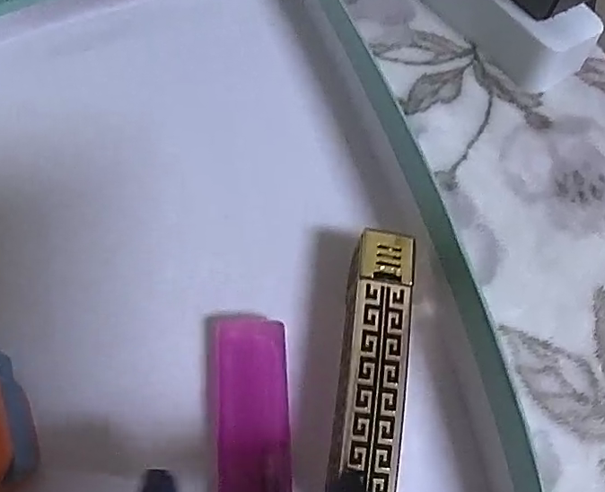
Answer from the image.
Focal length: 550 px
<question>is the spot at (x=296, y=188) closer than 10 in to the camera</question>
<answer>yes</answer>
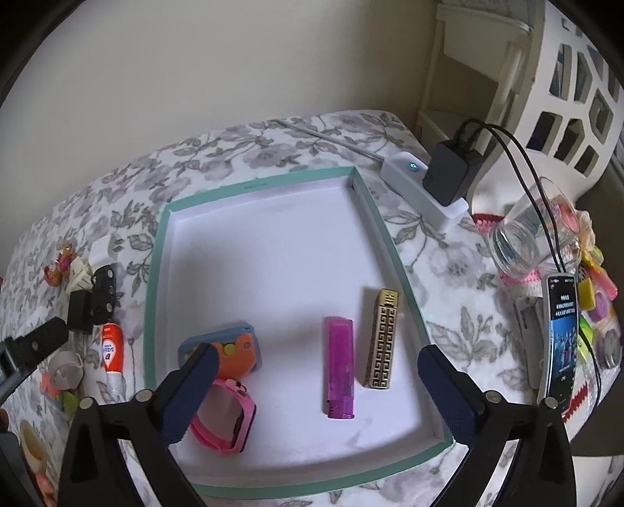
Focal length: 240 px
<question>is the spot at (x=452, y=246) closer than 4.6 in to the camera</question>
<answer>no</answer>
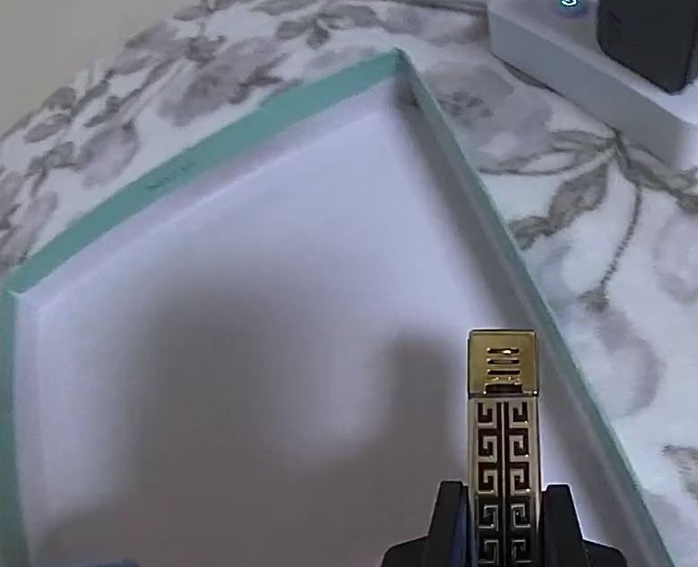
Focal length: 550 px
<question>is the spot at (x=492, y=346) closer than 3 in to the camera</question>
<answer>no</answer>
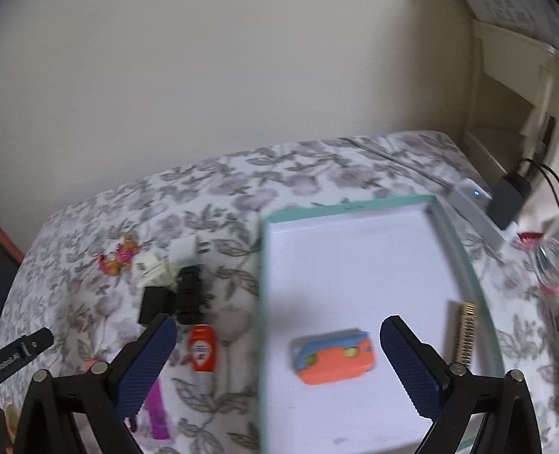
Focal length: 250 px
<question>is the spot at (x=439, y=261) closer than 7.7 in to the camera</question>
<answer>no</answer>
